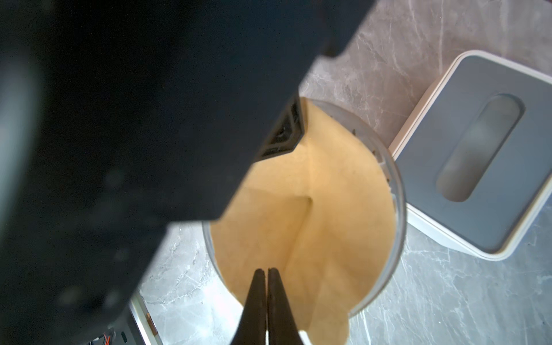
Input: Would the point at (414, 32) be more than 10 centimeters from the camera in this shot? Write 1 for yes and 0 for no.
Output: 1
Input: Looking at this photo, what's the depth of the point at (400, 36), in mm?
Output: 292 millimeters
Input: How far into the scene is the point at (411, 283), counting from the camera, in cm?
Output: 23.5 centimeters
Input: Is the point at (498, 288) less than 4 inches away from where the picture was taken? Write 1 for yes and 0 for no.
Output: 0
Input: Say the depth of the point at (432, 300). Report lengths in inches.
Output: 9.0 inches
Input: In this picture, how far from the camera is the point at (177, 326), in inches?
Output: 11.5 inches
